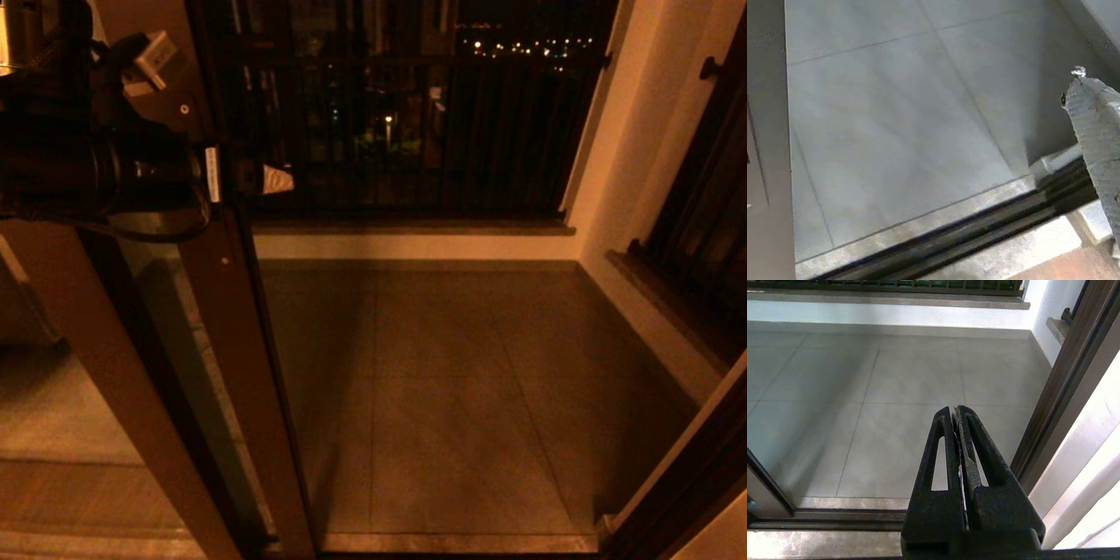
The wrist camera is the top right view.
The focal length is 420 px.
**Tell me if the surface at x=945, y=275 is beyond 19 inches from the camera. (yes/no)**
Yes

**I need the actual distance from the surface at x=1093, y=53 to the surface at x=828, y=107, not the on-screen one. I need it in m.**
Straight line: 1.05 meters.

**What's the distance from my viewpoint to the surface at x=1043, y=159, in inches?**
Close to 51 inches.

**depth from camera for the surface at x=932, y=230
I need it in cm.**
Looks like 125 centimeters.

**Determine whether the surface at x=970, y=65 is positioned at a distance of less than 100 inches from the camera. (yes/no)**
Yes

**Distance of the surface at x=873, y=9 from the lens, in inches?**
60 inches or so.

